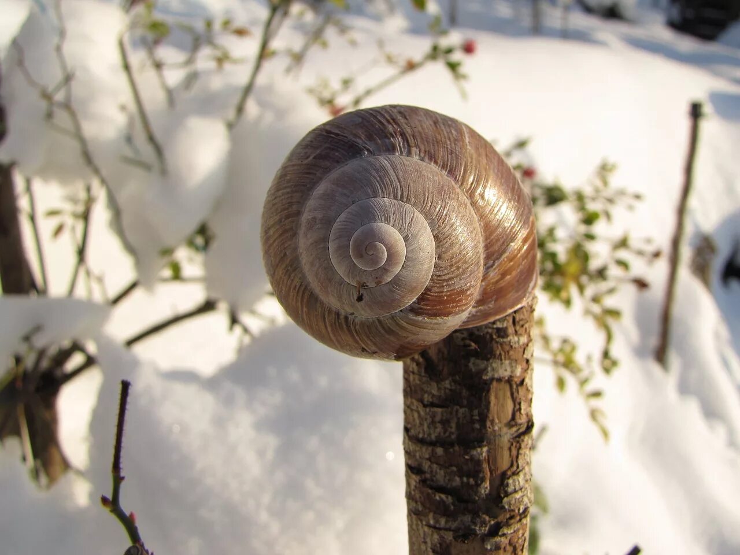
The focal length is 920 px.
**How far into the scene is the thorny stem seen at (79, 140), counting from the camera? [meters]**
Roughly 0.425 meters.

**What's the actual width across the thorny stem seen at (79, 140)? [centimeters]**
Roughly 0.4 centimeters.

